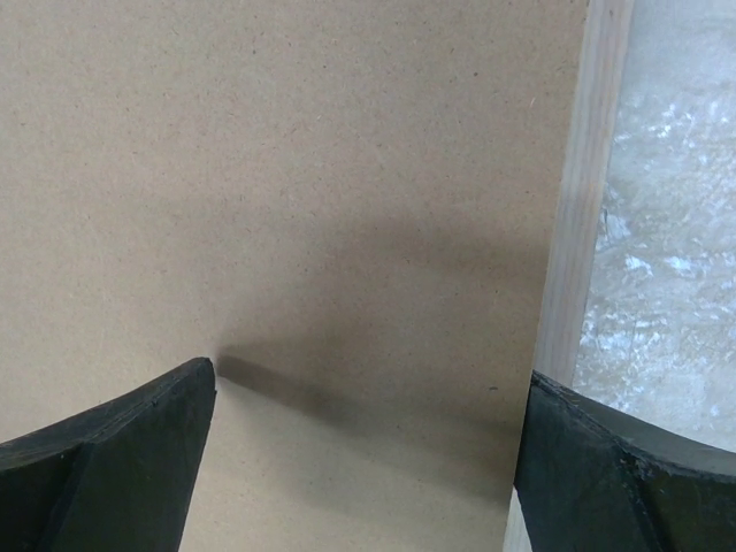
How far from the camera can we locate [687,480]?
0.062 metres

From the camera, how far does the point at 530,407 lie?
11.7 centimetres

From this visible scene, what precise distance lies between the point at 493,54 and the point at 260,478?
14.5 centimetres

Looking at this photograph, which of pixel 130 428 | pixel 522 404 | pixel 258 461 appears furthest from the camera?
pixel 258 461

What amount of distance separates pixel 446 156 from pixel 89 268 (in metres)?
0.133

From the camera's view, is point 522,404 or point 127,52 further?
point 127,52

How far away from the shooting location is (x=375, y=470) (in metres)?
0.148

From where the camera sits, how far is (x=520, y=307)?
0.121 m

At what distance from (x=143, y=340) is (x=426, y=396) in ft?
0.337

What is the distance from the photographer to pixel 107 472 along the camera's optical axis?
8.4 cm

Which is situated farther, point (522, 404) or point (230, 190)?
point (230, 190)

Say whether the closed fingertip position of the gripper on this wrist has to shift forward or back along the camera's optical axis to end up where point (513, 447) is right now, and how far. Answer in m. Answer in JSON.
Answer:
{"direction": "back", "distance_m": 0.019}

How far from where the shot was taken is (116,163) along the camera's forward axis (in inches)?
6.23

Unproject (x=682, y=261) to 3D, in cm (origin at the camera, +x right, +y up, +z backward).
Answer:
(9.8, 0.4, -15.6)

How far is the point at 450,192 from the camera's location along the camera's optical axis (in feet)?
0.397

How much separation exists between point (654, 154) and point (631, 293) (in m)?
0.044

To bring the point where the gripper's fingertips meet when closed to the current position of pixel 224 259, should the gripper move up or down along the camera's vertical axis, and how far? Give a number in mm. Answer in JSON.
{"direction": "up", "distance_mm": 33}

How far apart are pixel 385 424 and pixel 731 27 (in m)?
0.143

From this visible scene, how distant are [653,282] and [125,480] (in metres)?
0.156

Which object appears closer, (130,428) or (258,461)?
(130,428)

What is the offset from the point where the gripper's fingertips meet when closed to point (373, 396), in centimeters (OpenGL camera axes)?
(0.6, -0.6, 0.5)

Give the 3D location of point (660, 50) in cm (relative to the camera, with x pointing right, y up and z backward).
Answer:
(8.1, 6.3, -14.0)

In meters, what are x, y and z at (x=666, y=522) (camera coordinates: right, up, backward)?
(0.040, -0.033, -0.066)

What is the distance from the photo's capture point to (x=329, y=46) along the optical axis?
12.4 centimetres

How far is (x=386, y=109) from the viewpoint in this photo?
0.122 meters

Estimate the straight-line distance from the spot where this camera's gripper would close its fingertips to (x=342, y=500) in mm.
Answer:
43

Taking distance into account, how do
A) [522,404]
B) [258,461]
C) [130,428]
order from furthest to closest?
[258,461], [522,404], [130,428]
